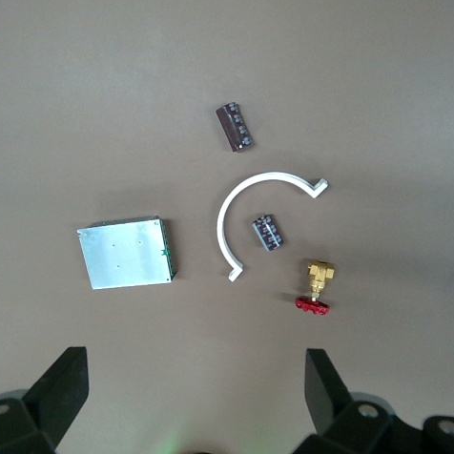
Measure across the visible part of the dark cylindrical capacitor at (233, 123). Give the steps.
Real span ≈ 6.3 cm
Edges: (225, 104), (244, 148)
Span in pixels = √((244 - 225)² + (148 - 104)²) = 48 px
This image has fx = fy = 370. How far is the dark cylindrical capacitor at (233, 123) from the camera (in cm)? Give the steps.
Distance from the camera = focal length · real span / span in pixels = 370 · 6.3 / 48 = 48.6 cm
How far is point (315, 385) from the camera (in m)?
0.14
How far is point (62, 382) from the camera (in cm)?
12.7
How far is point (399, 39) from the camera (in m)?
0.47
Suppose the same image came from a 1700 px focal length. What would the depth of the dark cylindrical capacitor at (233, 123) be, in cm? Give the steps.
Distance from the camera = focal length · real span / span in pixels = 1700 · 6.3 / 48 = 223.1 cm
